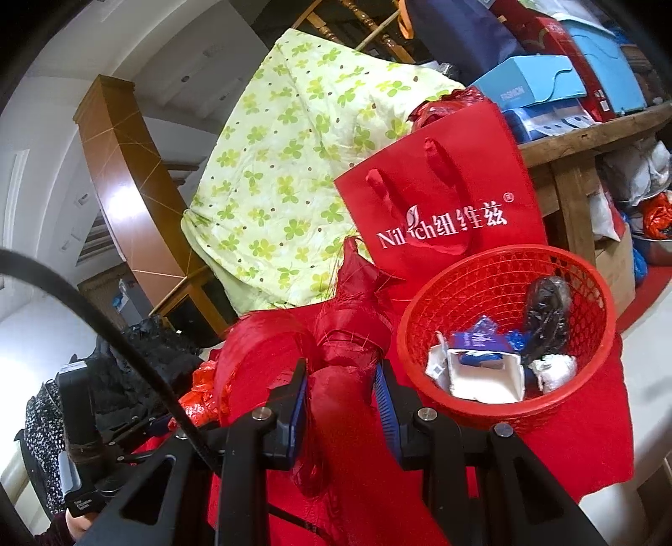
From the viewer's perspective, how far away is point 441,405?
0.586 feet

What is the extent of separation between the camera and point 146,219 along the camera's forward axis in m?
1.04

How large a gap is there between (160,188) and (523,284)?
1.71 m

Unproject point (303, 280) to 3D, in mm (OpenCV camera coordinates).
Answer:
(-159, -67, 1118)

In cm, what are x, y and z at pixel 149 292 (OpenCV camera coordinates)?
(-110.9, -2.2, 120.4)

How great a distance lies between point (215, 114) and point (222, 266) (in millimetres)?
2997

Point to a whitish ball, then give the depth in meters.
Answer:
[555, 370], 0.194 meters

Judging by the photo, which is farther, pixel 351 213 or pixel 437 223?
pixel 351 213

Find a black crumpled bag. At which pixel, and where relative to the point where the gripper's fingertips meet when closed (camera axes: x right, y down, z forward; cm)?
(546, 311), offset (21.9, -2.0, 8.2)

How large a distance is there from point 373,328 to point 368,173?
350mm

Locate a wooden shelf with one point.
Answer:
(588,135)

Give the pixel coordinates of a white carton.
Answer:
(483, 376)

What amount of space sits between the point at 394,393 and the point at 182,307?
4.700 feet

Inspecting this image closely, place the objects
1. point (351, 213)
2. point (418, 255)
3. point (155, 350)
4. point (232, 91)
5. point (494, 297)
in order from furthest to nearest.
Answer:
point (232, 91)
point (155, 350)
point (351, 213)
point (418, 255)
point (494, 297)

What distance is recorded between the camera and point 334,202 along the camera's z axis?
44.25 inches

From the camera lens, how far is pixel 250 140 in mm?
1078

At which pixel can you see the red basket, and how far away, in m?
(504, 261), 0.294 m

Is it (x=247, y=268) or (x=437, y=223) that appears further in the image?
(x=247, y=268)

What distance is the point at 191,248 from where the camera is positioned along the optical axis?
4.154 ft

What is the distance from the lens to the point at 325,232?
3.796 feet

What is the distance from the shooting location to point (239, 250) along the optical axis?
122.6 centimetres

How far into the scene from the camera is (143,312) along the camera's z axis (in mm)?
3405
